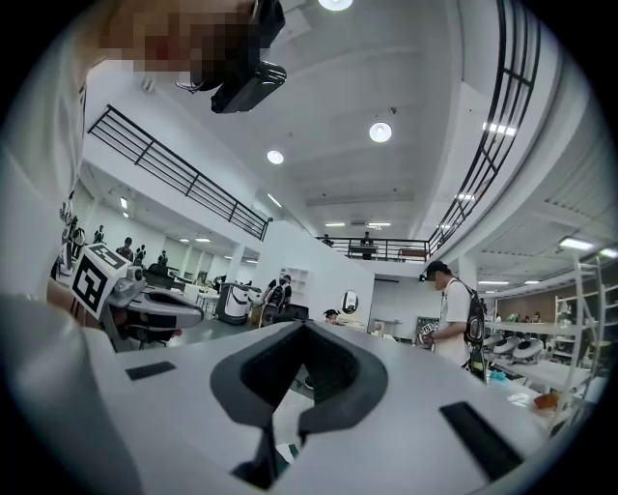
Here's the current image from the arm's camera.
Query: How far off is the spot at (286, 152) from whoever took this picture?
(A) 1.76 m
(B) 4.91 m
(C) 8.20 m
(D) 2.94 m
Result: B
Query: With the spot at (362, 323) as zero, what's the depth of the spot at (321, 208)?
(A) 2.63 m
(B) 4.78 m
Result: B
Query: Do you think the spot at (350, 226) or the spot at (294, 131) is closer to the camera?
(A) the spot at (350, 226)
(B) the spot at (294, 131)
Result: B
